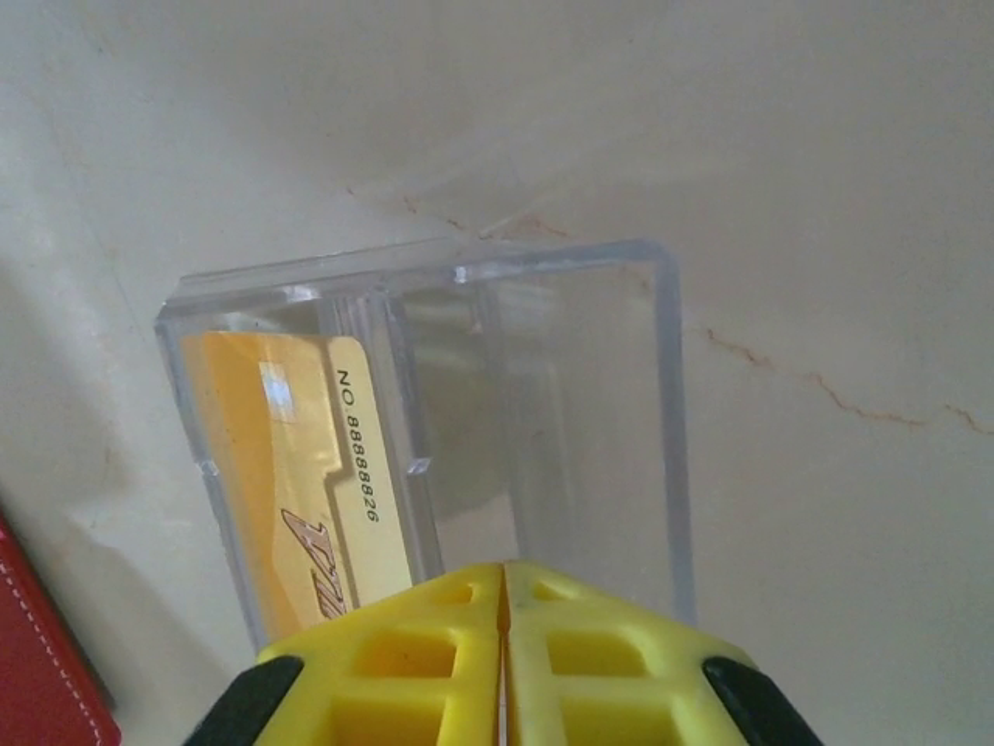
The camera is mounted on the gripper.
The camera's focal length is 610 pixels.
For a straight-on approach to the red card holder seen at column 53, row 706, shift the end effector 10.1 cm to the left and 5.7 cm down.
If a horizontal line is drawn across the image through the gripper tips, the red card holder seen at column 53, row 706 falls below it.
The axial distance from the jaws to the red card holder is 1.9 cm.
